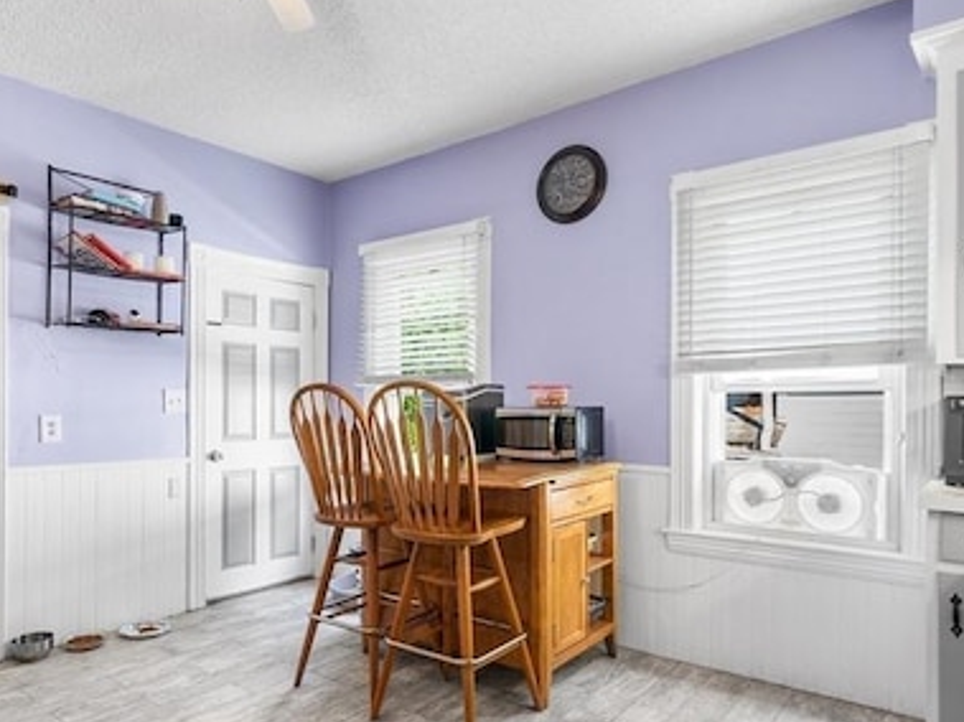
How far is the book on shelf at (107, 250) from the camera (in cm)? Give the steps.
Opposite edges: (83, 235), (136, 271)
True size ≈ 30.9 cm
Size in the image = sqrt((136 - 83)^2 + (271 - 235)^2) = 64 px
Focal length ≈ 720 px
Distance = focal length * true size / size in the image = 720 * 30.9 / 64 = 347.6 cm
